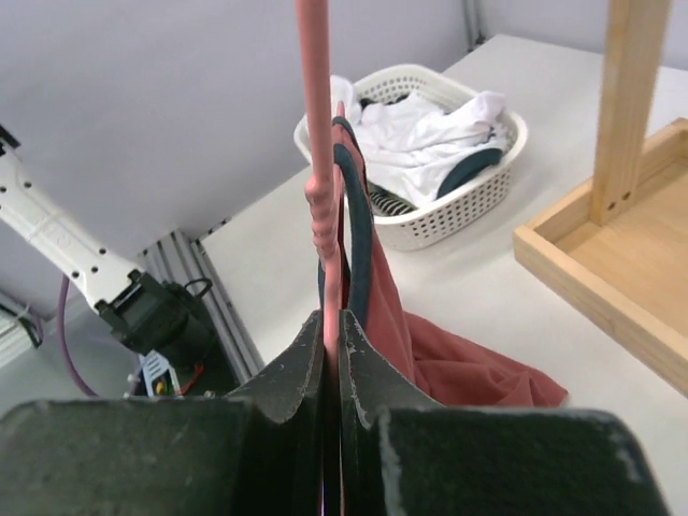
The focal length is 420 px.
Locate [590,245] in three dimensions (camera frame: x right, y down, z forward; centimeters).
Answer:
(27.3, -1.8, 46.3)

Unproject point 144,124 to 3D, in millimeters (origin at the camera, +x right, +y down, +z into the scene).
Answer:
(-319, -220, 670)

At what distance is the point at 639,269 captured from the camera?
1.396 feet

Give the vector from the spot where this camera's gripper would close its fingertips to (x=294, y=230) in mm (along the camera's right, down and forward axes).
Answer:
(-76, -70, 525)

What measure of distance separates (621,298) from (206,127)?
25.57 inches

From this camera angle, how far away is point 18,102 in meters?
0.579

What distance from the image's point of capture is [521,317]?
0.444 metres

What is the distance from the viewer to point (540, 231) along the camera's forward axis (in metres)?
0.454

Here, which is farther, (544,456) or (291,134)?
(291,134)

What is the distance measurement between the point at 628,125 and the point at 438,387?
300 mm

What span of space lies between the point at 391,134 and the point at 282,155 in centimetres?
28.6

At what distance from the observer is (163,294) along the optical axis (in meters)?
0.469

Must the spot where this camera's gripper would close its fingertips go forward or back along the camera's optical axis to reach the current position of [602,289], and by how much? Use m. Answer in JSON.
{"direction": "forward", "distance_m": 0.228}

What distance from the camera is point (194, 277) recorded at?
26.54 inches

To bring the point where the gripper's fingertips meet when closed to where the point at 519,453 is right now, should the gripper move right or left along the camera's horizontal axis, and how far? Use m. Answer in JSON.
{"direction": "right", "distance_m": 0.017}

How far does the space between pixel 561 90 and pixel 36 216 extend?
0.726m

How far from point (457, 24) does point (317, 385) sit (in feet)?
3.089

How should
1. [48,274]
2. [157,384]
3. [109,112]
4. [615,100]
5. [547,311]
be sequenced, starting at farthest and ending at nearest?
1. [48,274]
2. [109,112]
3. [157,384]
4. [547,311]
5. [615,100]

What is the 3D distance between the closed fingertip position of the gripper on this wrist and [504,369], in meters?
0.312

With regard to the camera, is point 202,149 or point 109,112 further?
point 202,149

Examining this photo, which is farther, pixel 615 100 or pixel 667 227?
pixel 667 227

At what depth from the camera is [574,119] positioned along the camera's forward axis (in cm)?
60.2

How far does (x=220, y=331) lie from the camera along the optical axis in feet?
1.887

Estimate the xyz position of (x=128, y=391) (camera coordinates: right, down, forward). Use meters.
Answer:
(-0.294, 0.178, 0.570)

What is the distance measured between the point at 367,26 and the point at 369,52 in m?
0.044

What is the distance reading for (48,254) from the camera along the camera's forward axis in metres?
0.435

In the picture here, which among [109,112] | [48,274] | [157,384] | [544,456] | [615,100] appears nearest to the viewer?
[544,456]
